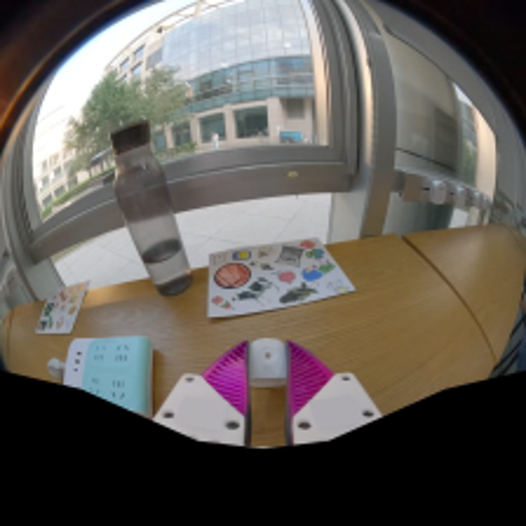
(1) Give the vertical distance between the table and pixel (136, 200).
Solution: 159 mm.
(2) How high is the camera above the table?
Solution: 214 mm.
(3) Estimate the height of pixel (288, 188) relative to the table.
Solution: 95 mm.
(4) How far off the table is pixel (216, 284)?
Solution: 0 mm.
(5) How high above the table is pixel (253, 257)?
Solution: 0 mm.
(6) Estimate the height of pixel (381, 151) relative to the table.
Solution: 184 mm.
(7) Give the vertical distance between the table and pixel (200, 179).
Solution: 138 mm.
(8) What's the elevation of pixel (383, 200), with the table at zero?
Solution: 82 mm.
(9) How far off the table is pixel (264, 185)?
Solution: 106 mm.
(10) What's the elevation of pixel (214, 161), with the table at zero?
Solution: 162 mm.
